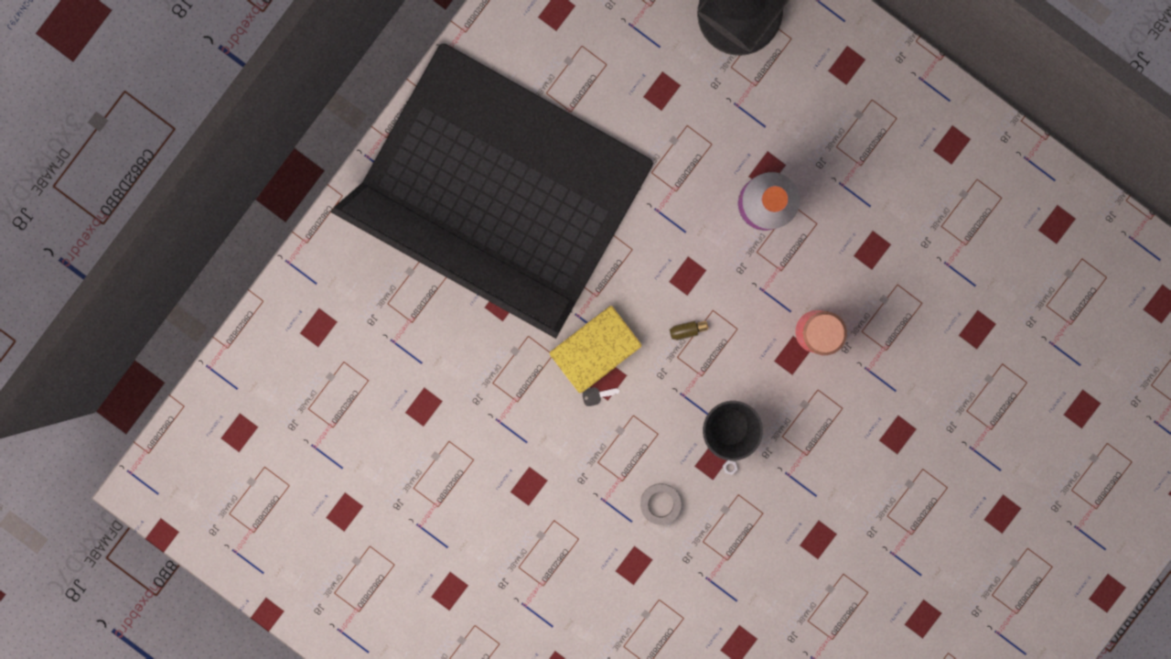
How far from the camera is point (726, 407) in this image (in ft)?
11.89

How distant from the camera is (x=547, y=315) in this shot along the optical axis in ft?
11.49

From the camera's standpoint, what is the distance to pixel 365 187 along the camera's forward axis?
361.8 cm

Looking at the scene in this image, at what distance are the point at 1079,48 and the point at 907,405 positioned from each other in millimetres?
726

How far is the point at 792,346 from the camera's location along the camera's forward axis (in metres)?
3.65

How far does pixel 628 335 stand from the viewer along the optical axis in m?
3.61

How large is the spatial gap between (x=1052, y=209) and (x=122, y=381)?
1.48 metres

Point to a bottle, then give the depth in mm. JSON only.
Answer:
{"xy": [768, 201], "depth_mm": 3438}

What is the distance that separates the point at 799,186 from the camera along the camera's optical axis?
3.64m

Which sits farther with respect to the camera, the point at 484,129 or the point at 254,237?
the point at 254,237

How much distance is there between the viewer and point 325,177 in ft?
14.30

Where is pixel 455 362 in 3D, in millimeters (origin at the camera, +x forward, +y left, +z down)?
(3646, 162, 41)

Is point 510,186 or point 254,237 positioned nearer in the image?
point 510,186

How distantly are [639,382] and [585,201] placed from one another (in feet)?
0.77

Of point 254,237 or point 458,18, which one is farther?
point 254,237

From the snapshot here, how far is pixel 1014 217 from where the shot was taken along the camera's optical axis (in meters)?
3.64

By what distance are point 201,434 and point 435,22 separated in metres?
0.95

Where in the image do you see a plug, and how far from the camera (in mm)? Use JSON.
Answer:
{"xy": [687, 329], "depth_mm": 3626}

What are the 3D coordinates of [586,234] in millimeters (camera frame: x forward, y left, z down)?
(3632, -2, -117)
